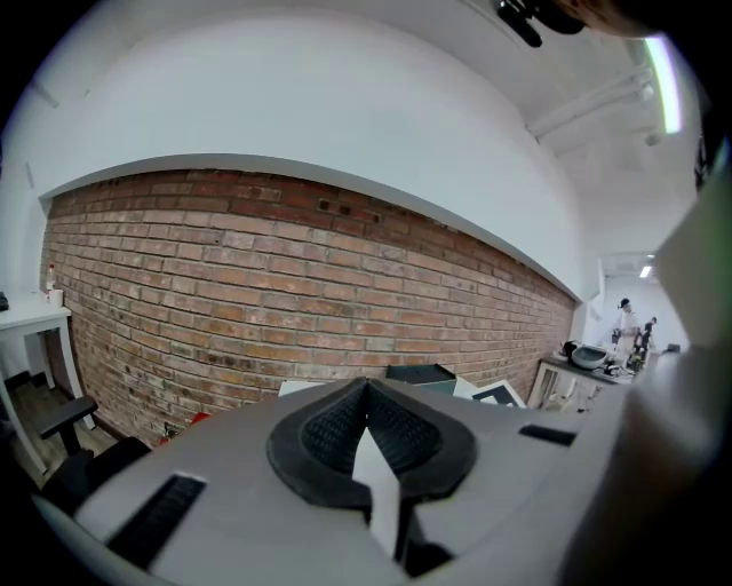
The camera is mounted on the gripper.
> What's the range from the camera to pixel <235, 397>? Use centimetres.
Around 49.0 centimetres.
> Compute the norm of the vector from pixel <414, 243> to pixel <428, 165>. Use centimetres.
Around 29.8 centimetres.
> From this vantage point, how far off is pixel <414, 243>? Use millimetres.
Around 670 millimetres.
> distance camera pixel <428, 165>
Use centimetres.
Around 51.1 centimetres.
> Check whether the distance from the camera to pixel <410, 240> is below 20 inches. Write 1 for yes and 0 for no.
0
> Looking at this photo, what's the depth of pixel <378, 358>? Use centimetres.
Around 64.4 centimetres.
